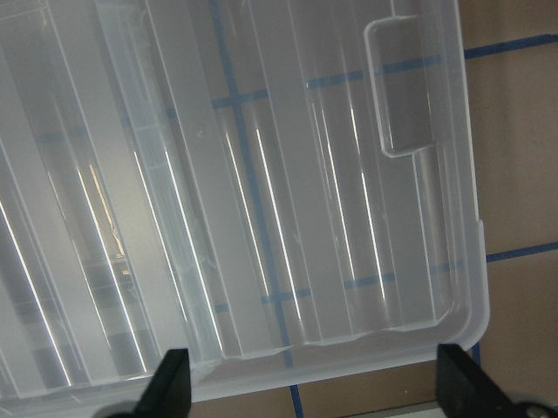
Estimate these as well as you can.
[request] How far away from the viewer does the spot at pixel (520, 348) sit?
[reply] That's 525mm.
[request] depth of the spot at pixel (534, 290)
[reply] 504mm, roughly.
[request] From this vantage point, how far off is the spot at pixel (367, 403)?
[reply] Its depth is about 542mm.
